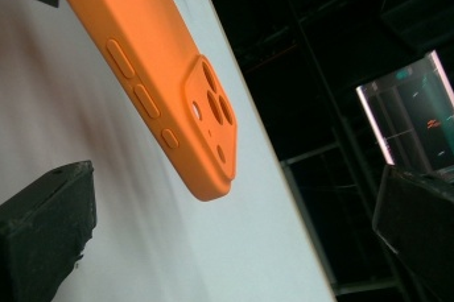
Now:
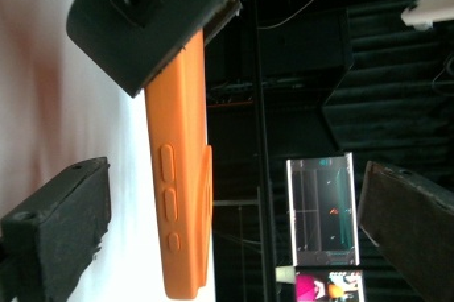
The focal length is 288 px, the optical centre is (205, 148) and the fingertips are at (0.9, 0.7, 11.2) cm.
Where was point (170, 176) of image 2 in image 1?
[130, 71]
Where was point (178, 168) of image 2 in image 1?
[134, 61]
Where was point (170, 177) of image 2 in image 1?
[131, 72]
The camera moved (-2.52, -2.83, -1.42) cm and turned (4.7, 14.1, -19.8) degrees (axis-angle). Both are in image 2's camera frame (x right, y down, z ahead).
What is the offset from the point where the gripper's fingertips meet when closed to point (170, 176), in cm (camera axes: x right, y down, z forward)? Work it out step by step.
Match in image 1: (130, 71)
Lens distortion: small
Corrected for the turn = (130, 71) rotated by (-4.7, -14.1, 19.8) degrees = (82, 55)
Parallax in y = 55 - 176 = -121 px
Pixels from centre = 55 - 148 = -93 px
Depth = (focal length × move down - pixels from centre × move ahead) / parallax = (288 × (-2.83) - (-93) × (-1.42)) / (-121) = (-815.04 - 132.06) / (-121) = -947.1 / (-121) = 7.8 cm
Right of the camera = (x - centre x) × depth / focal length = (170 - 205) × 7.8 / 288 = -0.9 cm
Down from the camera = (y - centre y) × depth / focal length = (176 - 148) × 7.8 / 288 = 0.8 cm
From the fingertips = (right, down, depth) - fingertips = (-0.9, 0.8, 7.8) - (0.9, 0.7, 11.2) = (-1.8, 0.1, -3.4) cm
Between the fingers? maybe
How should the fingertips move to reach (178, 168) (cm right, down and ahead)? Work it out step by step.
Match in image 1: (134, 61)
Lens distortion: small
Corrected for the turn = (134, 61) rotated by (-4.7, -14.1, 19.8) degrees = (90, 48)
Parallax in y = 48 - 168 = -120 px
Pixels from centre = 48 - 148 = -100 px
Depth = (focal length × move down - pixels from centre × move ahead) / parallax = (288 × (-2.83) - (-100) × (-1.42)) / (-120) = (-815.04 - 142) / (-120) = -957.04 / (-120) = 8.0 cm
Right of the camera = (x - centre x) × depth / focal length = (178 - 205) × 8.0 / 288 = -0.8 cm
Down from the camera = (y - centre y) × depth / focal length = (168 - 148) × 8.0 / 288 = 0.6 cm
From the fingertips = (right, down, depth) - fingertips = (-0.8, 0.6, 8.0) - (0.9, 0.7, 11.2) = (-1.7, -0.1, -3.2) cm
Between the fingers? maybe
